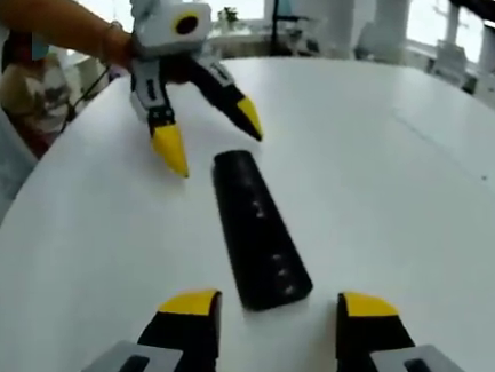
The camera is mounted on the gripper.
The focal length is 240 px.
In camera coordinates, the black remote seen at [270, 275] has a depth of 13 centimeters.
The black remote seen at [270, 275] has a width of 4 centimeters.
